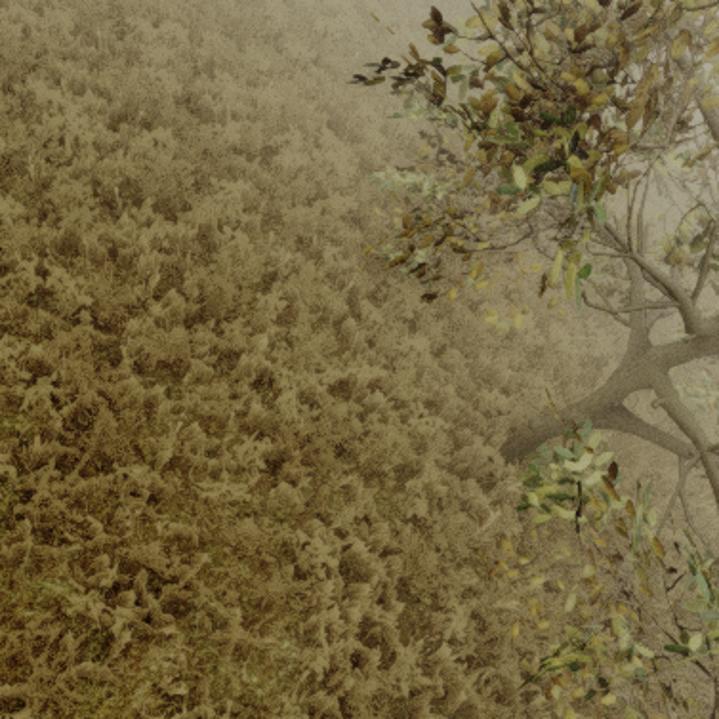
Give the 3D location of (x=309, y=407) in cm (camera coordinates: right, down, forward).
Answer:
(-55, 54, 694)

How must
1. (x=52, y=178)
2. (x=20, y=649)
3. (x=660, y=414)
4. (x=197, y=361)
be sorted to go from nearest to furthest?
(x=20, y=649) → (x=197, y=361) → (x=52, y=178) → (x=660, y=414)

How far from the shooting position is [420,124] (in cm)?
1112

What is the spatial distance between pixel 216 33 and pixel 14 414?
685 centimetres

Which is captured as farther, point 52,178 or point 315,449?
point 52,178

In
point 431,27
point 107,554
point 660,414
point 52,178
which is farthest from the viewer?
point 660,414

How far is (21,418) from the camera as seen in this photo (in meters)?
5.43

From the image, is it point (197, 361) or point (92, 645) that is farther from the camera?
point (197, 361)

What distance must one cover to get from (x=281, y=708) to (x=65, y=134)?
6.61m

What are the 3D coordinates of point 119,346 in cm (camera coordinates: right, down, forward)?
(-249, -14, 642)

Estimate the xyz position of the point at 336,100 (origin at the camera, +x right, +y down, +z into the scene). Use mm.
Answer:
(-369, -4319, 10187)

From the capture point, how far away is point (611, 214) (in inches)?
282

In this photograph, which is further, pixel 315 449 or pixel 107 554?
pixel 315 449

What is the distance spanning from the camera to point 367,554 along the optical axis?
595 cm

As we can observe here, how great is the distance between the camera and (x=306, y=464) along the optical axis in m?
6.53

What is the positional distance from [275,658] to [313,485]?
5.61ft

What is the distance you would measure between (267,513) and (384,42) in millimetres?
10121

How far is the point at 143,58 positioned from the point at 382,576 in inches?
296

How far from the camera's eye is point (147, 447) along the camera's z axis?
5.94 metres

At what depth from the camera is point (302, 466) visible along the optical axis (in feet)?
20.4

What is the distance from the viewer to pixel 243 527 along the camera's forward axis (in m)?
5.21

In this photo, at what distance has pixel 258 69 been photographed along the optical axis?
1039 centimetres

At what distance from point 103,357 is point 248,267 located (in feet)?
5.97
